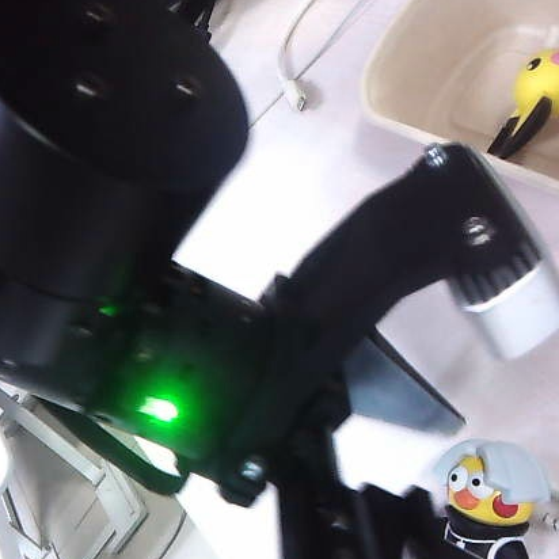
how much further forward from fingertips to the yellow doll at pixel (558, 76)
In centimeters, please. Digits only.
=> 23.9
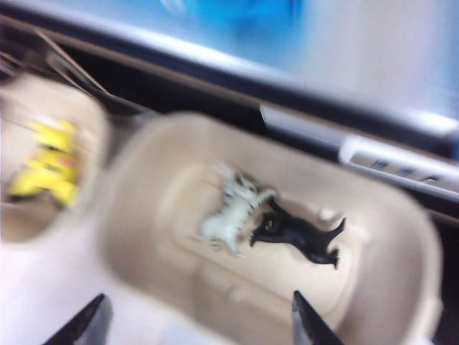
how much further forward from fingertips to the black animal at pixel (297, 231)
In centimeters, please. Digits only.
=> 9.9
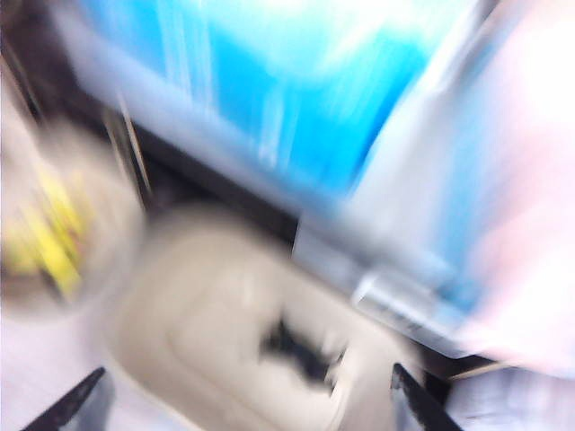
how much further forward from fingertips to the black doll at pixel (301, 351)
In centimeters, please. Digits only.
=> 13.1
